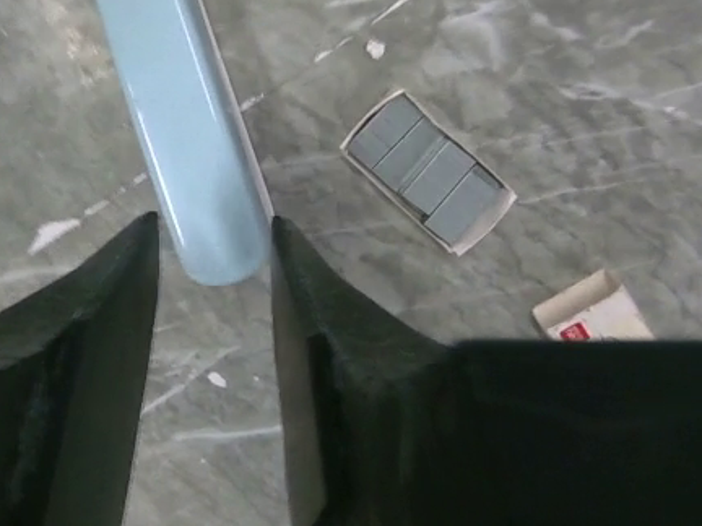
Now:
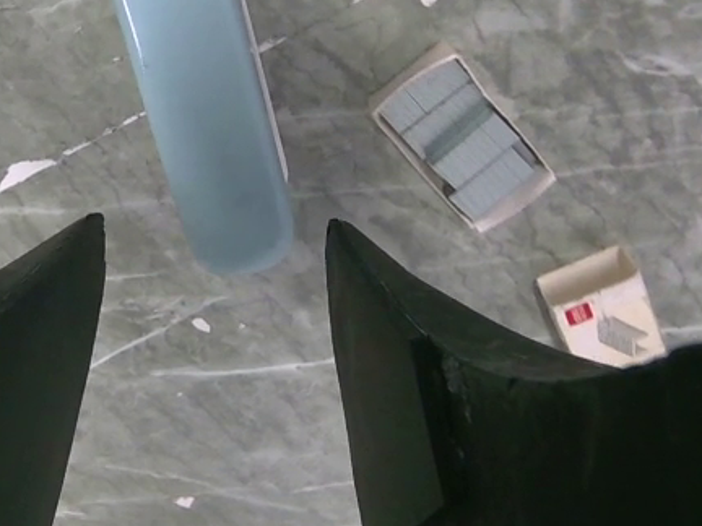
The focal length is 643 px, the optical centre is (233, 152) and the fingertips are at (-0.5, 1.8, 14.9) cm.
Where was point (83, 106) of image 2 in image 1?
[100, 168]
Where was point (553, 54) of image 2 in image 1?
[494, 89]
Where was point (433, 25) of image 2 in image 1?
[384, 73]
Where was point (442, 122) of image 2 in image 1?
[406, 155]
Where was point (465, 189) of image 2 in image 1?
[437, 213]
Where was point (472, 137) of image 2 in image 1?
[434, 165]
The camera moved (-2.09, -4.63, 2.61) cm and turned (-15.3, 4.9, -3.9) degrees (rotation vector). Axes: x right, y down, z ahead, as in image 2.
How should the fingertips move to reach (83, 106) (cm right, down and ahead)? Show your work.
In image 1: (100, 168)
Lens distortion: small
Without the rotation = (100, 168) rotated by (15.3, -4.9, 3.9) degrees = (41, -20)
Parallax in y = -20 - 106 = -126 px
Pixels from centre = -20 - 152 = -172 px
Depth = (focal length * move down - pixels from centre * move ahead) / parallax = (643 * (-4.63) - (-172) * 2.61) / (-126) = (-2977.09 - (-448.92)) / (-126) = -2528.17 / (-126) = 20.1 cm
Right of the camera = (x - centre x) * depth / focal length = (83 - 233) * 20.1 / 643 = -4.7 cm
Down from the camera = (y - centre y) * depth / focal length = (106 - 152) * 20.1 / 643 = -1.4 cm
Offset = (right, down, depth) - fingertips = (-4.7, -1.4, 20.1) - (-0.5, 1.8, 14.9) = (-4.2, -3.2, 5.2) cm
Would the fingertips close on that exact spot? no
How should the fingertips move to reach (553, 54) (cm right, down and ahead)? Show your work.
In image 1: (494, 89)
Lens distortion: small
Without the rotation = (494, 89) rotated by (15.3, -4.9, 3.9) degrees = (455, -71)
Parallax in y = -71 - 54 = -125 px
Pixels from centre = -71 - 152 = -223 px
Depth = (focal length * move down - pixels from centre * move ahead) / parallax = (643 * (-4.63) - (-223) * 2.61) / (-125) = (-2977.09 - (-582.03)) / (-125) = -2395.06 / (-125) = 19.2 cm
Right of the camera = (x - centre x) * depth / focal length = (553 - 233) * 19.2 / 643 = 9.6 cm
Down from the camera = (y - centre y) * depth / focal length = (54 - 152) * 19.2 / 643 = -2.9 cm
Offset = (right, down, depth) - fingertips = (9.6, -2.9, 19.2) - (-0.5, 1.8, 14.9) = (10.1, -4.7, 4.3) cm
Would the fingertips close on that exact spot? no
